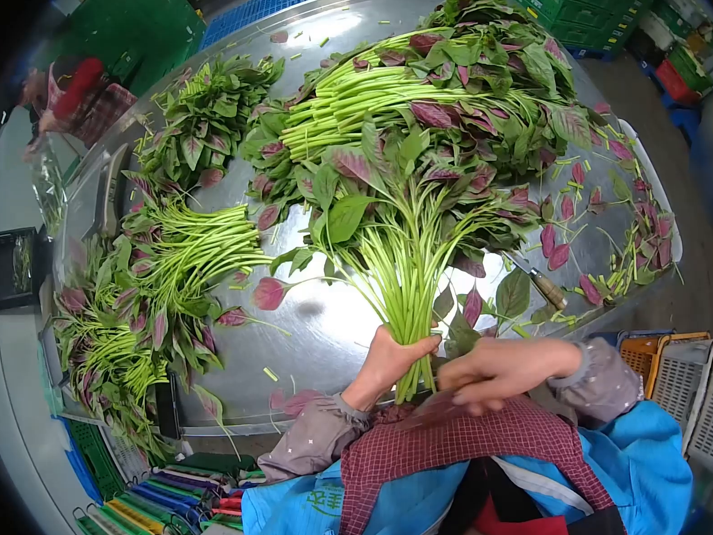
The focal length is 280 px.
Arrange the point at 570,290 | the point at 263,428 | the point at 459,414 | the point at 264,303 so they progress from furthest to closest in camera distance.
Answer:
the point at 263,428, the point at 570,290, the point at 264,303, the point at 459,414

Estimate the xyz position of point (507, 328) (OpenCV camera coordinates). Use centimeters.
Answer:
(25.7, 10.4, 41.6)

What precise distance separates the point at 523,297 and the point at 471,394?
0.263 metres

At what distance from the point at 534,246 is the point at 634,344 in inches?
37.06

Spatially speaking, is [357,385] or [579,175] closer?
[357,385]

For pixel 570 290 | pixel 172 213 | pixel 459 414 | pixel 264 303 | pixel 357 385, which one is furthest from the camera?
pixel 172 213

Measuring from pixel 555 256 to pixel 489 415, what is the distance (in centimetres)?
33.7

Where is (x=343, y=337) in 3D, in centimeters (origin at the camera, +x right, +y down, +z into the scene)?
(-2.2, 11.9, 46.5)

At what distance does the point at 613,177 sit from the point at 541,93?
0.345 m

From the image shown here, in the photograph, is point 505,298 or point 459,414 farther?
point 505,298

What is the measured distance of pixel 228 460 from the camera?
1.131 metres

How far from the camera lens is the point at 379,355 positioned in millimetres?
320

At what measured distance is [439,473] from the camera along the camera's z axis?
177mm

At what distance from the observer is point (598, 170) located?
1.343 feet

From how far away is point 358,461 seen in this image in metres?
0.225

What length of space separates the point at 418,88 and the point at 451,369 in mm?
354

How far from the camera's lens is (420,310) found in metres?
0.326

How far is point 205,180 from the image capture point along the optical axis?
54.8cm

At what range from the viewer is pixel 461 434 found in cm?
21.1

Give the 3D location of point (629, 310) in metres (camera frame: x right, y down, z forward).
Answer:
(0.514, 0.079, 0.326)

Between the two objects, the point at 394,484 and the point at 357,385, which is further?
the point at 357,385

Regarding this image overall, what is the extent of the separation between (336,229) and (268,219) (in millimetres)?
228

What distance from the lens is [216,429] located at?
1.470ft
